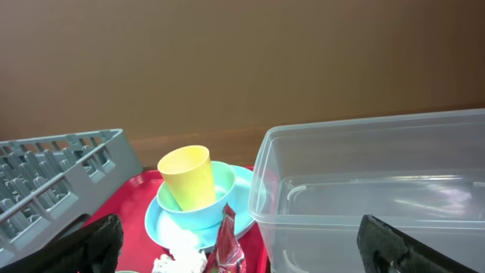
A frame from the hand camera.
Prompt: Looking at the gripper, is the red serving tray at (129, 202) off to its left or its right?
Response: left

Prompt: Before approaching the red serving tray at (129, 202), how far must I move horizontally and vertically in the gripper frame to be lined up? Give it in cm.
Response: 20.1 left; 22.0 down

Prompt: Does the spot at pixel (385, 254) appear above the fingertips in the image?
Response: no

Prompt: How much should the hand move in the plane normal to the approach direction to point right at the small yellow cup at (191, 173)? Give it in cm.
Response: 6.5 left; 10.6 down

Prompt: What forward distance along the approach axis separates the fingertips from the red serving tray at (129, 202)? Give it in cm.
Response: 27.7

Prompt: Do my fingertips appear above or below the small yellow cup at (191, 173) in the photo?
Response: below

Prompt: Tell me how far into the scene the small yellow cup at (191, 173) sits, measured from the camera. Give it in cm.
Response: 32.0

